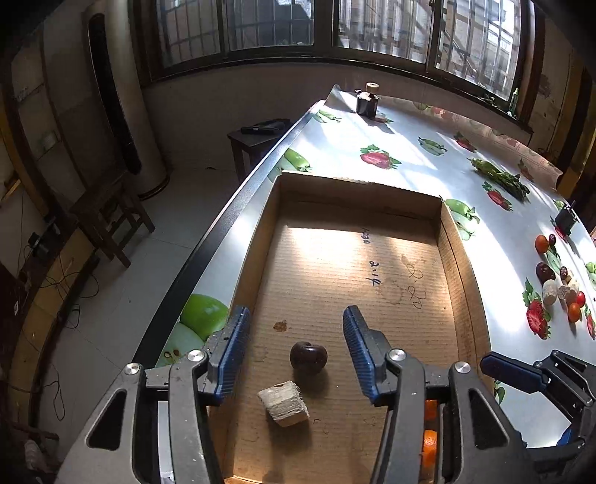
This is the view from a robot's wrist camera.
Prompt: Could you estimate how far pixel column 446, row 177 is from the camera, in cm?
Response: About 34.0 cm.

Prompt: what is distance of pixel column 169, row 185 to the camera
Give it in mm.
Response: It's 1603 mm away.

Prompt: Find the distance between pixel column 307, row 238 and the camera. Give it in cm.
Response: I'd say 23.6 cm.

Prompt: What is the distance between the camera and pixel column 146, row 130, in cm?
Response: Roughly 124.5 cm from the viewpoint.

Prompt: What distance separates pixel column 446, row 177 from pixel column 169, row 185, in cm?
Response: It comes to 186.6 cm.

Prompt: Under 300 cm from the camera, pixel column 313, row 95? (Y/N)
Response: Y.

